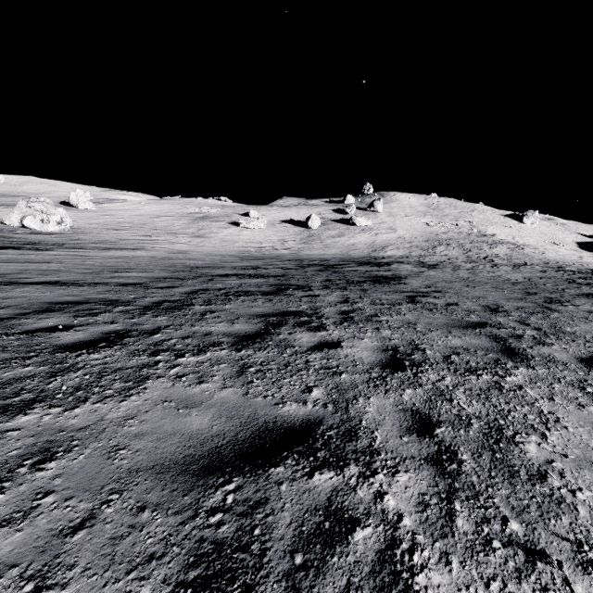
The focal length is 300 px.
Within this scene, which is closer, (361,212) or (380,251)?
(380,251)

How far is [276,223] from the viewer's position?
44812mm

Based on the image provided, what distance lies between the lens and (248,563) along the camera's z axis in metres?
1.44

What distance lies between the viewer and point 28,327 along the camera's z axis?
445 cm

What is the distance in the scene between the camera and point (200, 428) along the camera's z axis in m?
2.40

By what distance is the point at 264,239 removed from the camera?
37.2m

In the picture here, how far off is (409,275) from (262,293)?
1030 cm

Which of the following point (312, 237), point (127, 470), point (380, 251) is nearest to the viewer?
point (127, 470)

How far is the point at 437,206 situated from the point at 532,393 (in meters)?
76.5

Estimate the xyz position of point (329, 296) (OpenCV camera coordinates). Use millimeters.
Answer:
(954, 13, 8602)

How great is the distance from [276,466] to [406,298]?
311 inches

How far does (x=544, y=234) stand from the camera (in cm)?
5681

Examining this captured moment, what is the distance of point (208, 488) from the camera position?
6.03ft

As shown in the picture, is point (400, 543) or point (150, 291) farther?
point (150, 291)

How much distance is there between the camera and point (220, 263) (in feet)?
55.6

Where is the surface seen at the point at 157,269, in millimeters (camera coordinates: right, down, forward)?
(-5908, -1158, 12562)

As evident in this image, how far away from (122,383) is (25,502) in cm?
140

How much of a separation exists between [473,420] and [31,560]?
3223 mm

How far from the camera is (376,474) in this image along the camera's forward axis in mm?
2051

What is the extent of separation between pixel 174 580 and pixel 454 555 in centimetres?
140

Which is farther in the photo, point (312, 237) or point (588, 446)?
point (312, 237)

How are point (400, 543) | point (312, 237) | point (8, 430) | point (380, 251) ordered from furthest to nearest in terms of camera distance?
1. point (312, 237)
2. point (380, 251)
3. point (8, 430)
4. point (400, 543)

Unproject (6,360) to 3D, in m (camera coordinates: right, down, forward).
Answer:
(-3.26, 0.72, 3.32)
